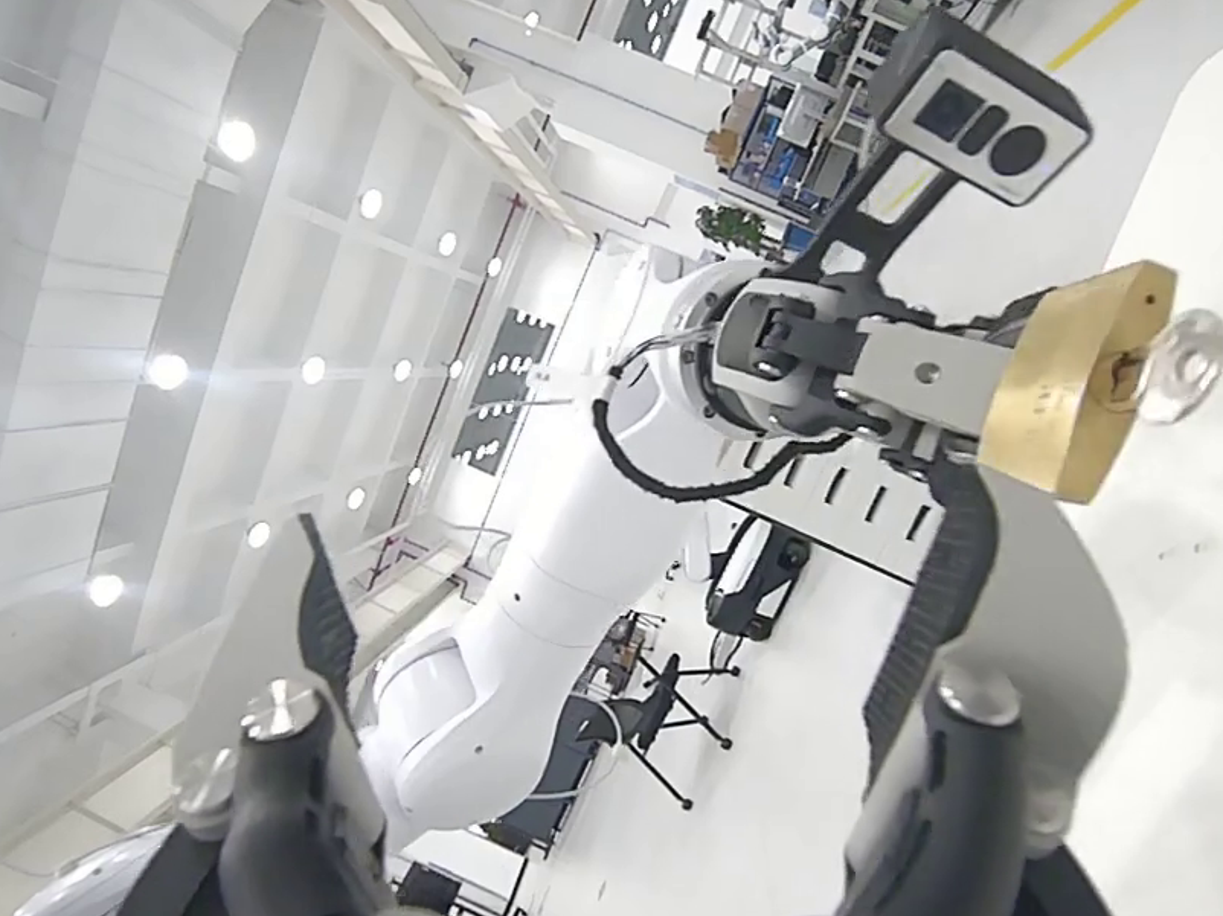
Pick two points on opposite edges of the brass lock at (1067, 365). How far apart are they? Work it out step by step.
Real size ≈ 2.6 cm
Endpoints: (1016, 344), (1139, 394)
Apparent size = √((1139 − 1016)² + (394 − 344)²) = 133 px
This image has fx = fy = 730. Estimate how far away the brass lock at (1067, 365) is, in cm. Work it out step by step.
Distance from the camera = focal length × real size ÷ apparent size = 730 × 2.6 ÷ 133 = 14.3 cm
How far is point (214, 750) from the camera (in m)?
0.086
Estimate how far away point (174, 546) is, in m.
4.470
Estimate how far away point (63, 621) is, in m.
3.873
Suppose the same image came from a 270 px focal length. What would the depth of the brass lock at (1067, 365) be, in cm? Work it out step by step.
Distance from the camera = focal length × real size ÷ apparent size = 270 × 2.6 ÷ 133 = 5.3 cm
